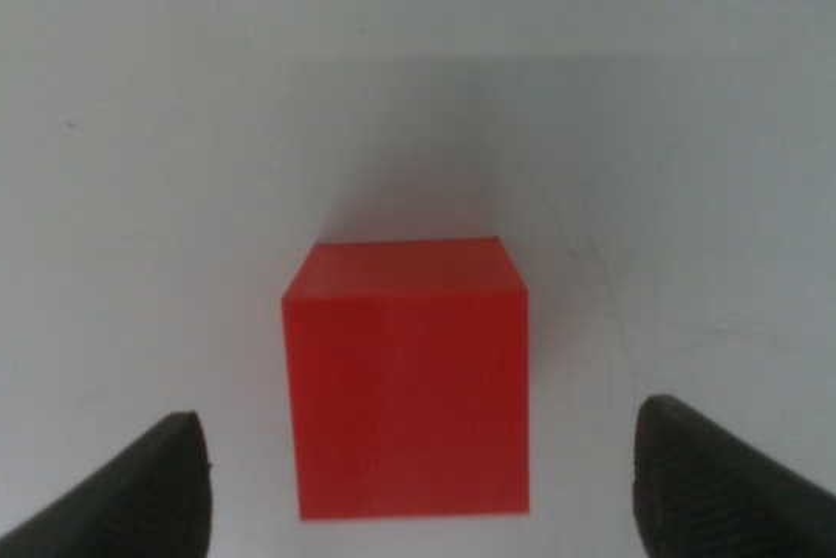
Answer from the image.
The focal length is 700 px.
Find how much the red cube located at (x=406, y=380) is above or below the end effector axis, per the wrist camera. Don't use digits. Up: one millimetre
What's the approach distance from the fingertips to the red cube located at (x=406, y=380)? Don't use digits. Twenty-six millimetres
Exercise: find the lateral displacement from the fingertips to the red cube located at (x=406, y=380). Don't use digits. Left: four millimetres
